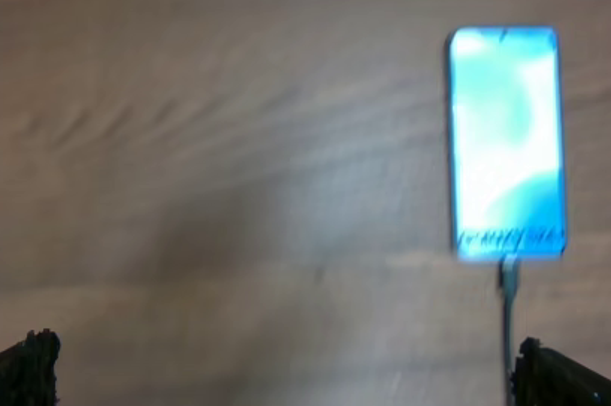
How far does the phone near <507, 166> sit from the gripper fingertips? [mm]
282
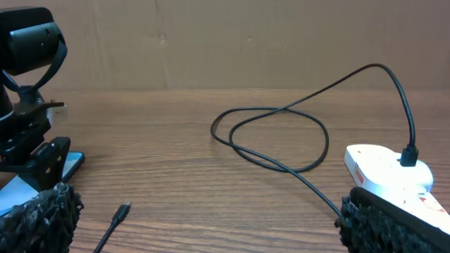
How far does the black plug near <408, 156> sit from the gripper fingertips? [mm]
284
